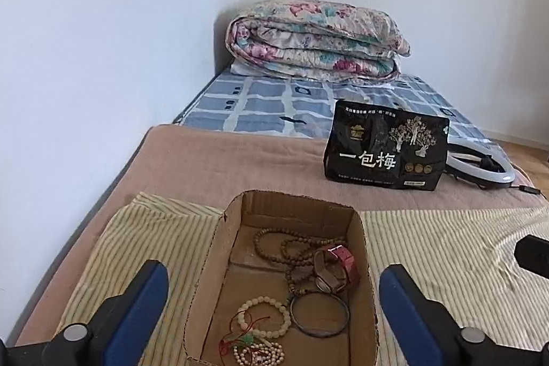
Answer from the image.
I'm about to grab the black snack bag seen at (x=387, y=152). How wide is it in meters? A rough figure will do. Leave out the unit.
0.15
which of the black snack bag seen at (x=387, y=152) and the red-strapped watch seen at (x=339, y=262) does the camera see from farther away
black snack bag
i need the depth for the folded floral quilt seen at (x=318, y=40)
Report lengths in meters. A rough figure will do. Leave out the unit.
1.21
